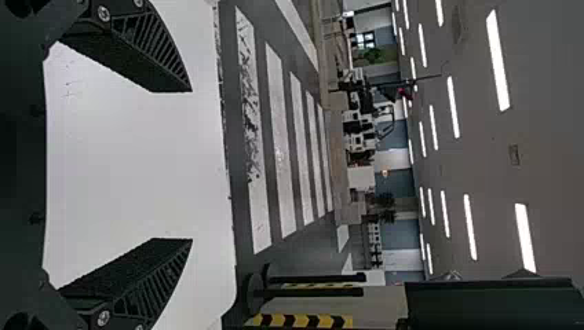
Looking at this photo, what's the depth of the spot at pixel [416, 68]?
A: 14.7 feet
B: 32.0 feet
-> B: 32.0 feet
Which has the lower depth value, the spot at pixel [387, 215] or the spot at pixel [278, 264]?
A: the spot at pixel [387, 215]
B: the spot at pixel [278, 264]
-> B: the spot at pixel [278, 264]
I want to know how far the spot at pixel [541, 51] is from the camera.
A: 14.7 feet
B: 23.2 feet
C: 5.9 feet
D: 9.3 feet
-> D: 9.3 feet
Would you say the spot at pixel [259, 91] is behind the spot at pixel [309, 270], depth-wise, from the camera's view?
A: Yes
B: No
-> B: No
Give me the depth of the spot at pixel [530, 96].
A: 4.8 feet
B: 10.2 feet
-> B: 10.2 feet
